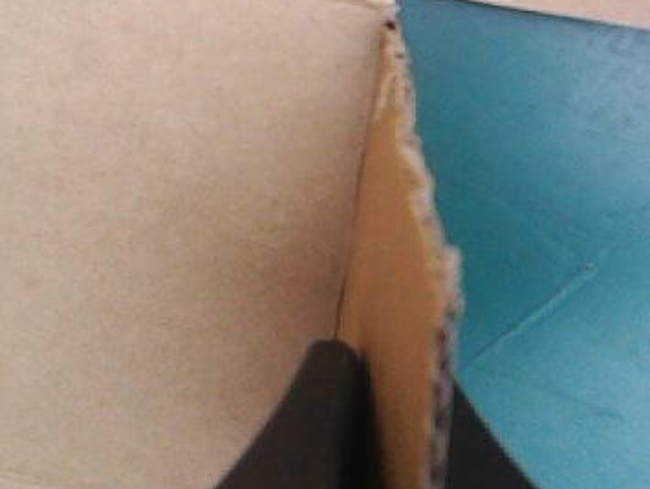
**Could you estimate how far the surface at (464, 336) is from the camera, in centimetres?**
15.4 cm or so.

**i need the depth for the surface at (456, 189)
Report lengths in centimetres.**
Around 14.7 cm.

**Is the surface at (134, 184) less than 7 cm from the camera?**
nope

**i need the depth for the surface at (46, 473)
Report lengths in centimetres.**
It's about 17.1 cm away.

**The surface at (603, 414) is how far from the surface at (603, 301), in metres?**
Approximately 0.020 m.

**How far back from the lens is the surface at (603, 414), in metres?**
Roughly 0.155 m from the viewpoint.

